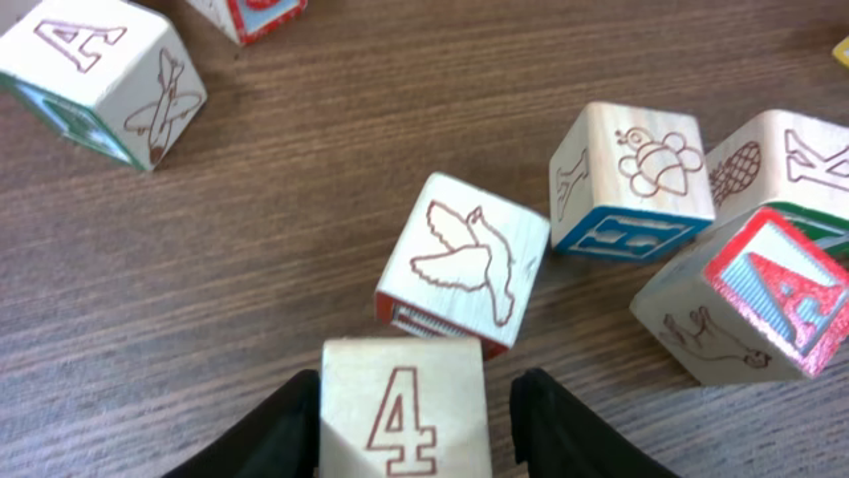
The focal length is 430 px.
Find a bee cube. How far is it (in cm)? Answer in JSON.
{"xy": [637, 179], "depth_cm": 10.2}
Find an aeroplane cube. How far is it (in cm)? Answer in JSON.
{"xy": [100, 72], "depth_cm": 9.9}
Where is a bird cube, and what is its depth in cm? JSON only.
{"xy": [464, 267], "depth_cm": 9.0}
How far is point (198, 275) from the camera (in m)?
0.114
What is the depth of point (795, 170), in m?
0.109
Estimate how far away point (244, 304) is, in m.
0.112
